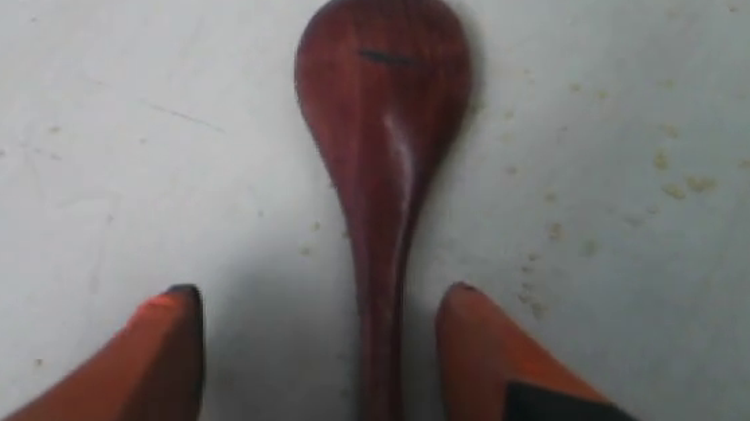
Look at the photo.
wrist-cam end effector alignment to the wooden spoon near (383,78) = Right by 0.4 in; up by 1.6 in
the wooden spoon near (383,78) depth value = 5.0 in
